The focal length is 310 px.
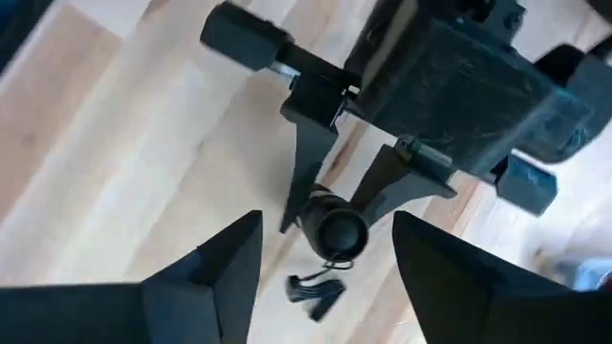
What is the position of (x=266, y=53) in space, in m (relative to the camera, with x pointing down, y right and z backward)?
(-0.055, -0.018, -0.143)

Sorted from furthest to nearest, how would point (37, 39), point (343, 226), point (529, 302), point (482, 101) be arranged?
point (37, 39) > point (343, 226) > point (482, 101) > point (529, 302)

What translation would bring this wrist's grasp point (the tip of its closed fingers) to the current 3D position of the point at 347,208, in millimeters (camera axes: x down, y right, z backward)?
(-1, 11, -46)

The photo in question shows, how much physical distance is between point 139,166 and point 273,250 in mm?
117

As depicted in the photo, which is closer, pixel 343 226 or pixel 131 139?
pixel 343 226

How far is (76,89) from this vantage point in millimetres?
218

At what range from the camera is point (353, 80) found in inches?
6.07

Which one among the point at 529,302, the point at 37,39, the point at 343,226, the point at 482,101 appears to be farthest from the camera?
the point at 37,39

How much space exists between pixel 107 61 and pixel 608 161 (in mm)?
424

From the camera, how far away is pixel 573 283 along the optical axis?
0.763ft

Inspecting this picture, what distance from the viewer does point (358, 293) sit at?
9.71 inches

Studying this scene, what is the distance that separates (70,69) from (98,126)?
4.4 cm

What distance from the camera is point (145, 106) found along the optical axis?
0.225 meters

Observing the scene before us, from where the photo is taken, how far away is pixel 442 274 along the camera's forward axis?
6.9 cm

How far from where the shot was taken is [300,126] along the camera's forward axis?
0.162m

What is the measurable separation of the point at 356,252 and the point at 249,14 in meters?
0.123

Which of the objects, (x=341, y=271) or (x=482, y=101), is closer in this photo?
(x=482, y=101)

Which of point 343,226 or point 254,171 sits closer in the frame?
point 343,226

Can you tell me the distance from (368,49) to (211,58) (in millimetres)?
131

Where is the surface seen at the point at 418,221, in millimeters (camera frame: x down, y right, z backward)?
(15, 35, -95)

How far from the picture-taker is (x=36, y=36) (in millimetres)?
214

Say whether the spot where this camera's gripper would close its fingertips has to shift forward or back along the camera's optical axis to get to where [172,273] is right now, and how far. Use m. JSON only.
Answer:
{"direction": "back", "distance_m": 0.045}

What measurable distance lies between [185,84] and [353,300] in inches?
8.28

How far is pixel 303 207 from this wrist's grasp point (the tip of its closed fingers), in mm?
79

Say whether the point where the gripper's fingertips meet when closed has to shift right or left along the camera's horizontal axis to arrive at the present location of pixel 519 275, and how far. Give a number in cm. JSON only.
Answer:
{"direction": "right", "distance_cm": 3.3}

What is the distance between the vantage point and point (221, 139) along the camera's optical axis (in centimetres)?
23.2

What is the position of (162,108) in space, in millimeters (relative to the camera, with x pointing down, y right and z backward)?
(-48, -105, -226)
